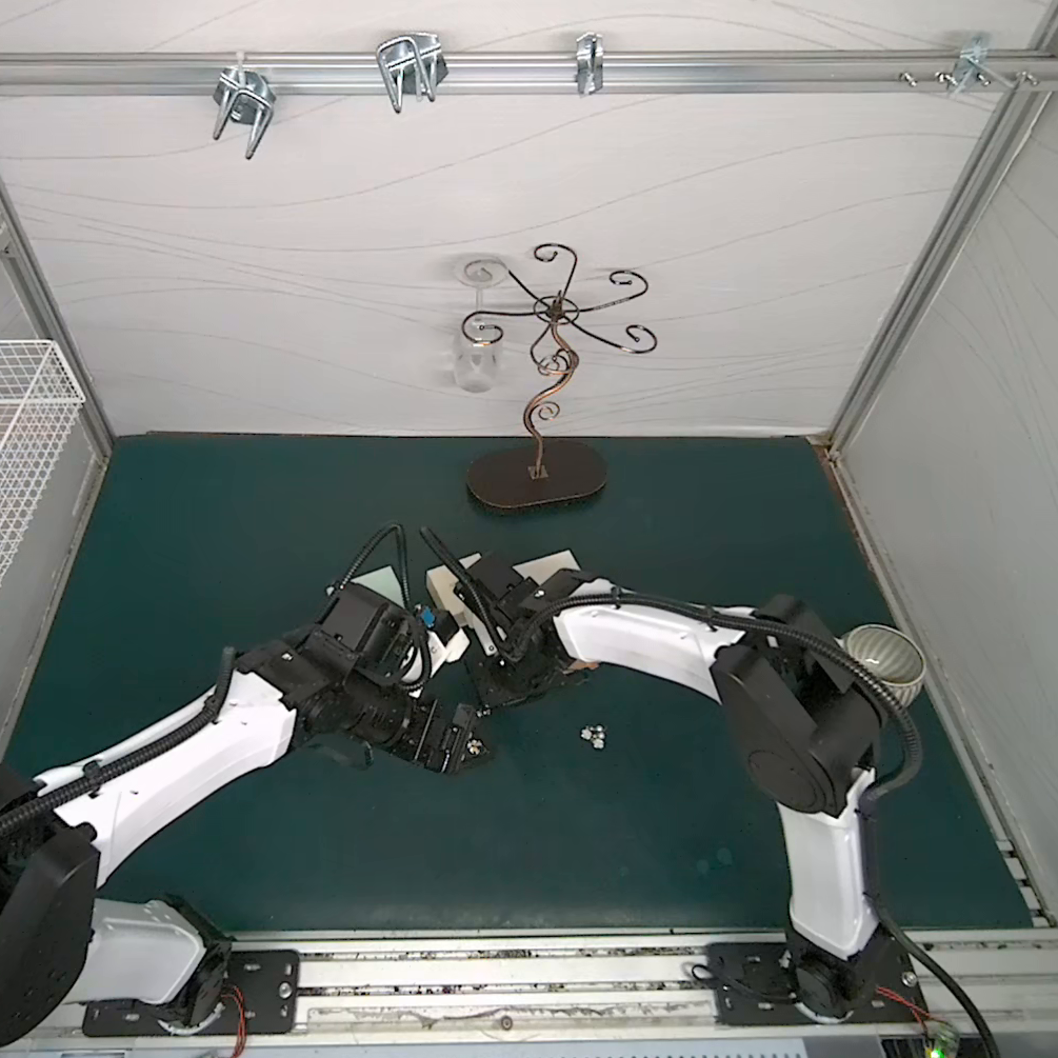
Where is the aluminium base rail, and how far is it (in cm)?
(940, 982), 72.6 cm
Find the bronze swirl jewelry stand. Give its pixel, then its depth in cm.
(559, 339), 98.8 cm
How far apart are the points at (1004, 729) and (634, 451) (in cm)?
59.9
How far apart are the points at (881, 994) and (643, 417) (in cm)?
77.9
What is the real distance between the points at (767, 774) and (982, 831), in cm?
53.1
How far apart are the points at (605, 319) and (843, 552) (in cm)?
51.9
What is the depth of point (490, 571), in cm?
79.1
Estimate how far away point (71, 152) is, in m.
0.908
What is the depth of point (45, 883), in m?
0.413
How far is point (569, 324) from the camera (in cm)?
93.9
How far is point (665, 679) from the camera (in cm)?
63.1
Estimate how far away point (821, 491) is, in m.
1.201
